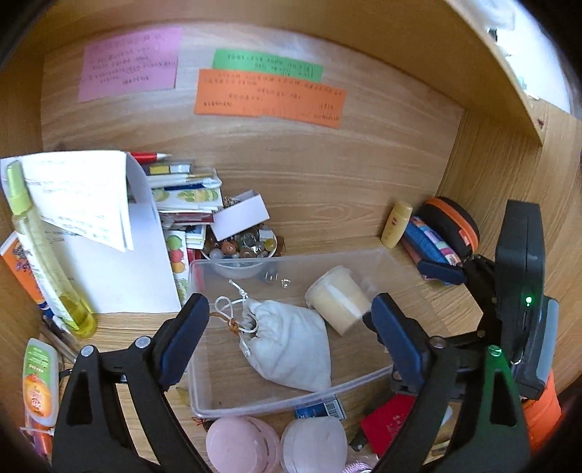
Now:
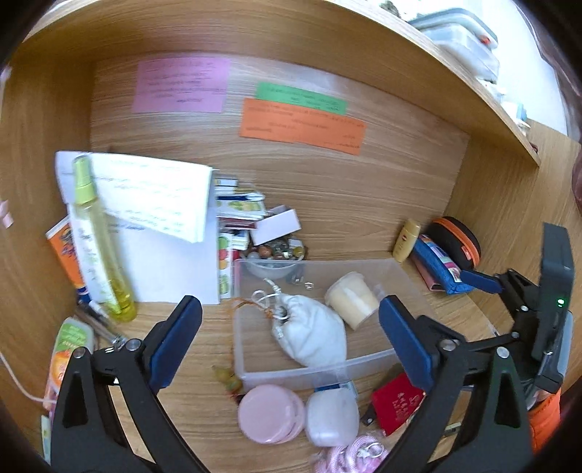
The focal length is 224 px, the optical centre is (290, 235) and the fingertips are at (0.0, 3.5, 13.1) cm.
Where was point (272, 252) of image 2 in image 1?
[238, 247]
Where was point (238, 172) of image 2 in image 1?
[196, 156]
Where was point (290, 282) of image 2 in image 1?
[264, 280]
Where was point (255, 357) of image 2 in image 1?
[222, 377]
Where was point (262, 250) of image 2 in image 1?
[225, 246]
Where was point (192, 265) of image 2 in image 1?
[144, 270]
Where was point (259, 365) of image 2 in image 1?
[227, 386]
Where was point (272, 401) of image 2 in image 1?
[240, 439]
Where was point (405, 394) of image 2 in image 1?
[401, 416]
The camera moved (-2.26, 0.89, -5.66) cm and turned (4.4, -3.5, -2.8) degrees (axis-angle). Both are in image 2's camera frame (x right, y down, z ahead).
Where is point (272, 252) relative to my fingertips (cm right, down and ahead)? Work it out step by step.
In image 1: (238, 247)
Lens distortion: small
With the camera's turn undone = (238, 247) rotated by (-4.4, 3.5, 2.8) degrees = (251, 262)
Shift in x = 251 - 272 = -21 px
Pixels from centre = 251 - 290 = -39 px
Depth = (focal length * move right - pixels from centre * move ahead) / shift = (224 * (-2.26) - (-39) * (-5.66)) / (-21) = (-506.24 - 220.74) / (-21) = -726.98 / (-21) = 34.6 cm
Right of the camera = (x - centre x) * depth / focal length = (272 - 290) * 34.6 / 224 = -2.8 cm
Down from the camera = (y - centre y) * depth / focal length = (252 - 235) * 34.6 / 224 = 2.6 cm
From the fingertips = (right, down, depth) - fingertips = (-2.8, 2.6, 34.6) - (0.0, 3.5, 13.1) = (-2.8, -0.9, 21.5) cm
Between the fingers? no
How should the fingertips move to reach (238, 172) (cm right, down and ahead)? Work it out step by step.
In image 1: (196, 156)
Lens distortion: too large to triangulate
Estimated depth: about 34.2 cm
Right of the camera: about -8.4 cm
Down from the camera: about -10.0 cm
From the fingertips = (right, down, depth) - fingertips = (-8.4, -10.0, 34.2) - (0.0, 3.5, 13.1) = (-8.4, -13.5, 21.1) cm
Between the fingers? no
